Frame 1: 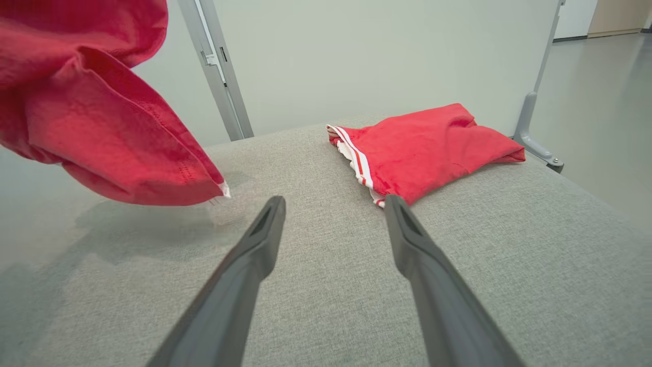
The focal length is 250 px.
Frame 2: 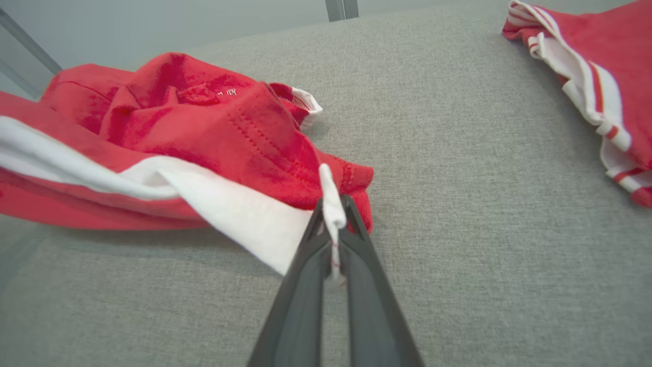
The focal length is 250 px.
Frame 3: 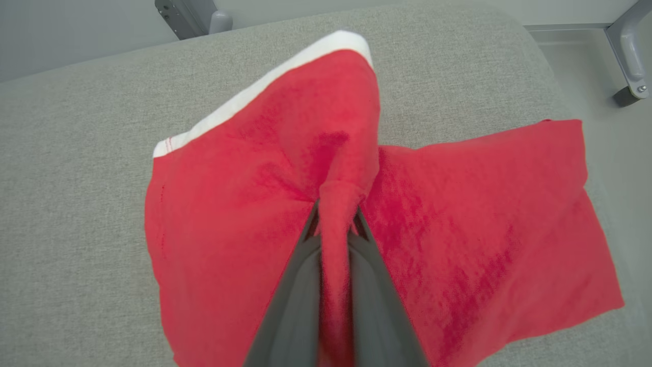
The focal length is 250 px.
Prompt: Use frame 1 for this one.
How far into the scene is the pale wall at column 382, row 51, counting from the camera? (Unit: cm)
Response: 63.6 centimeters.

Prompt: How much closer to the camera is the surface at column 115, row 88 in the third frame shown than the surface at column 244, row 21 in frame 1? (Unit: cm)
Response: 34.2 centimeters.

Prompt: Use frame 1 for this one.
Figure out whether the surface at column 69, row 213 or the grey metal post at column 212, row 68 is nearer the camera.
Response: The surface at column 69, row 213.

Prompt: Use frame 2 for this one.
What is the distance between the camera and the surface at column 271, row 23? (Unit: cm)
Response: 56.8 centimeters.

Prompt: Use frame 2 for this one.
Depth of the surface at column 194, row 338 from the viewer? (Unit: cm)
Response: 13.2 centimeters.

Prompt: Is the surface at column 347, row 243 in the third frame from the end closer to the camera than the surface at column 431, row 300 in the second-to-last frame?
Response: No.

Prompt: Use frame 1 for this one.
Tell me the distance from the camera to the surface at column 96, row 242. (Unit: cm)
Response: 27.0 centimeters.

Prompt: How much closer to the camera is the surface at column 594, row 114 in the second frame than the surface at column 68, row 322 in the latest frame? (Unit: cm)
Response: 3.8 centimeters.

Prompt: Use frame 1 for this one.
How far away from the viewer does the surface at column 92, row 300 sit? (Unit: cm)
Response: 21.2 centimeters.

